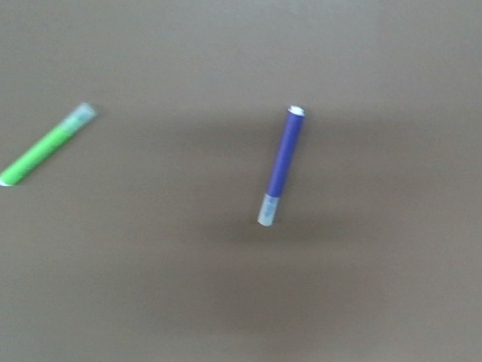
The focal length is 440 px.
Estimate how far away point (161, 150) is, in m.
0.452
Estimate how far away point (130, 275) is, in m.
0.512
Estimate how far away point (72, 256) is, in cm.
50.0
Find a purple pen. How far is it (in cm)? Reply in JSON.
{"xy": [296, 113], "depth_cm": 43.1}
